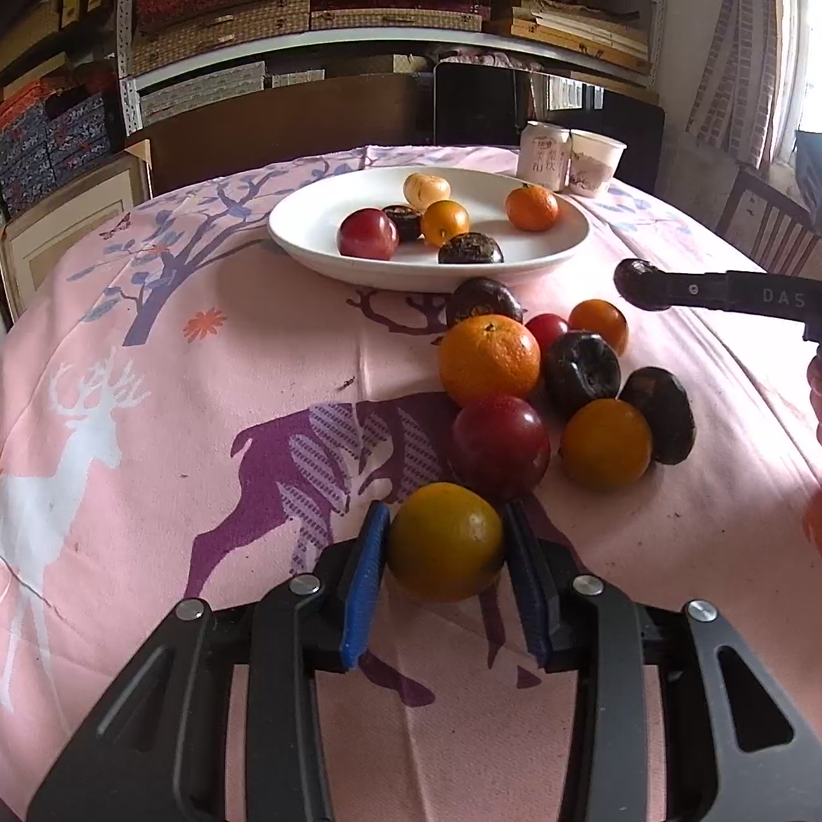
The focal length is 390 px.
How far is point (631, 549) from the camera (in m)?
0.14
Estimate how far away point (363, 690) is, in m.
0.10
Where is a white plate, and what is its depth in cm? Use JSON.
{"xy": [304, 224], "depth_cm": 28.1}
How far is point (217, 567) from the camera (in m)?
0.12
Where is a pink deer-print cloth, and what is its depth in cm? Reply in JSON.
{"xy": [195, 409], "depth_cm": 17.3}
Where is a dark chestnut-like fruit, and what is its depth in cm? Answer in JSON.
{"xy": [473, 246], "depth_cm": 22.5}
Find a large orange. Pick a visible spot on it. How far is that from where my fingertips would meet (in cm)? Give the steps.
Where the fingertips would meet: pixel (444, 517), depth: about 13.1 cm
Large orange: pixel (487, 355), depth: about 15.7 cm
Forward = object depth - fingertip depth = 15.7 - 13.1 = 2.6 cm
Right of the fingertips: about 1.8 cm
Down from the fingertips: about -6.0 cm
Total distance = sqrt(forward^2 + right^2 + down^2) = sqrt(2.6^2 + 1.8^2 + (-6.0)^2) = 6.8 cm
